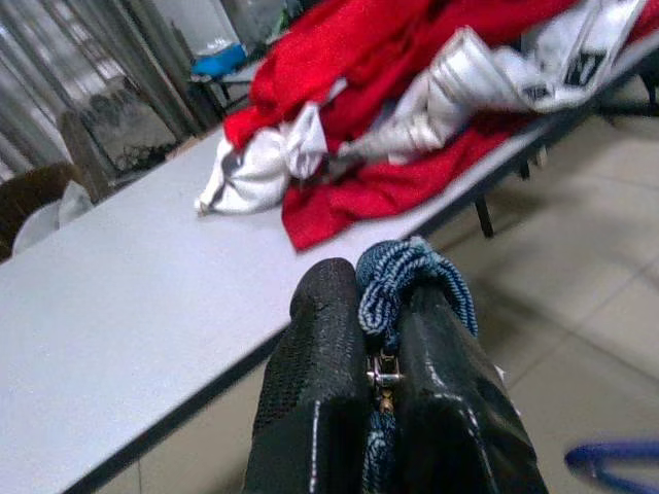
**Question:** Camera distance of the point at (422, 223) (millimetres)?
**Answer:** 325 millimetres

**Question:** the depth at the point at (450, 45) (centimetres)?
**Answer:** 34.8 centimetres

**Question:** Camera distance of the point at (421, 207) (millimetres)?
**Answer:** 337 millimetres

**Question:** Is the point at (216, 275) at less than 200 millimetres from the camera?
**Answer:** no

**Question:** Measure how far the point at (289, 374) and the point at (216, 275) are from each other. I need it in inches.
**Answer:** 13.9 inches

